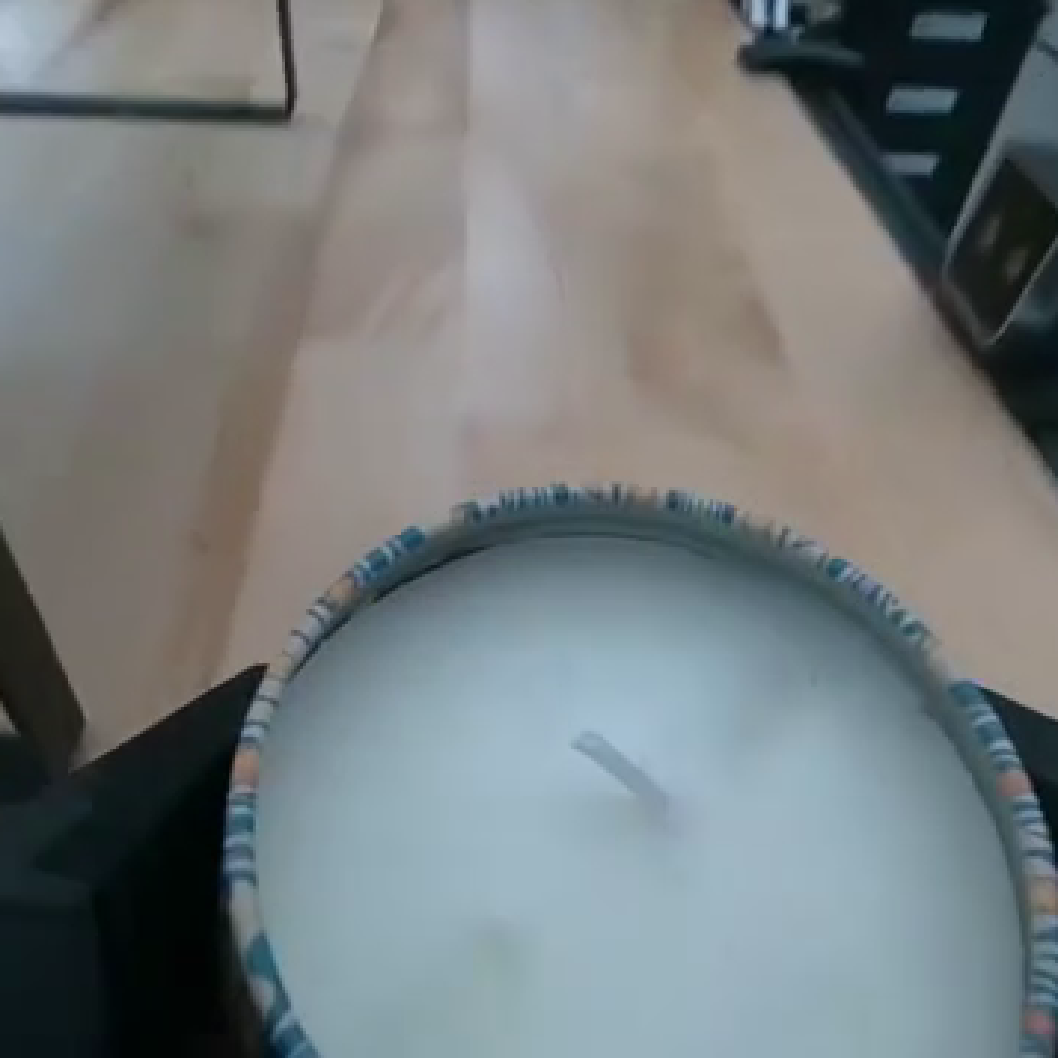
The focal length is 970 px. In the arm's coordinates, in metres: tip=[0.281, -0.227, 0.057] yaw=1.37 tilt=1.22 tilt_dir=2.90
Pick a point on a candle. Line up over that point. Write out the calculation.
Candle: at (631, 792)
Going straight down, the gripper lands at: (593, 700)
Offset right in the picture ≈ -0.002 m
Offset up in the picture ≈ -0.025 m
Picture right, in the arm's axes = (cos(yaw), sin(yaw)) = (cos(1.37), sin(1.37)) = (0.199, 0.980)
Picture up, in the arm's axes = (-sin(yaw), cos(yaw)) = (-0.980, 0.199)
Move = offset right × picture right + offset up × picture up = -0.002 × (0.199, 0.980) + (-0.025) × (-0.980, 0.199) = (0.024, -0.007) m
Goal = tip + move = (0.281, -0.227) + (0.024, -0.007) = (0.305, -0.234) m
Length of the move = √(0.024² + (-0.007)²) = 0.025 m
Already lined up (within 0.02 m)? 0.025 ≥ 0.02, so no
